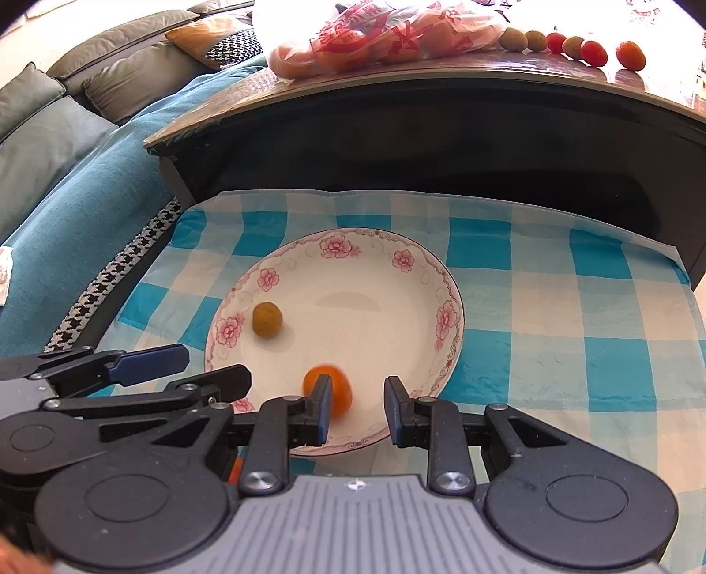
Query: Can you tell me whether the orange mandarin at (341, 395) or pixel (101, 167) is closer to the camera?
Result: orange mandarin at (341, 395)
Query: What's the depth to the blue-checked cloth at (573, 309)? (in cm) Leave out the unit.
Result: 20.9
Query: What is the distance between the camera and pixel (328, 318)? (in cm) Leave out the unit.
Result: 25.4
Query: Is pixel (519, 428) less than 10 centimeters out from the lens?
Result: yep
